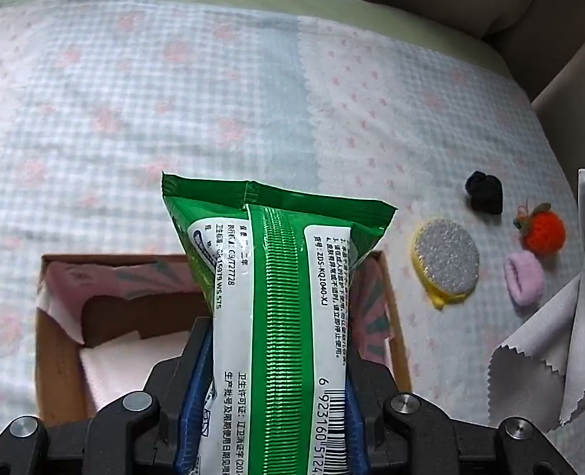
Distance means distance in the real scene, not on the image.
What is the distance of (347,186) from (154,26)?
16.91 inches

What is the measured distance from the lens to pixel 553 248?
1.795 feet

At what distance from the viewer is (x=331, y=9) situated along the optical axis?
0.686 m

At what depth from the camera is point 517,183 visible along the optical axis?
25.87 inches

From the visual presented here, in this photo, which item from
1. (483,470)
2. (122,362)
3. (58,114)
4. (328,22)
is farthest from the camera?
(328,22)

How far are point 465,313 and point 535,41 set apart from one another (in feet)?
2.319

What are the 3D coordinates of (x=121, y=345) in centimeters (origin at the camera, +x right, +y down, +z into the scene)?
(-17.8, 11.4, 36.8)

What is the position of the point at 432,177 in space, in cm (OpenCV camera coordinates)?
(23.0, -9.8, 60.3)

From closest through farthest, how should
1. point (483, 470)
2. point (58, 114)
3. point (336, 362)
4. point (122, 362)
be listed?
point (483, 470) → point (336, 362) → point (122, 362) → point (58, 114)

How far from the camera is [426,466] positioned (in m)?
0.064

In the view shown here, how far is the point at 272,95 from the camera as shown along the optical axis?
580 mm

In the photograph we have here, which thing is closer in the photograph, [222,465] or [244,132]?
[222,465]

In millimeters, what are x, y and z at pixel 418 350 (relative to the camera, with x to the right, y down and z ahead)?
(168, 149, 481)

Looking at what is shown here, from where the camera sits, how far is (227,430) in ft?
0.285

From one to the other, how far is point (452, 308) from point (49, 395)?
506mm

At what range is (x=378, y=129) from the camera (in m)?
0.607

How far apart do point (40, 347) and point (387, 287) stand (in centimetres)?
33.4

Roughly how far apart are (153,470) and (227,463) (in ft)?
0.078

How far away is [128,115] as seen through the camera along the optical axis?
506 millimetres

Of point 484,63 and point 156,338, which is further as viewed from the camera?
point 484,63

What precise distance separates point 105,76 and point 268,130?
0.275 meters

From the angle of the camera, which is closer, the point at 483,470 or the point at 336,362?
the point at 483,470

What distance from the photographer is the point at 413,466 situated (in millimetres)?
64
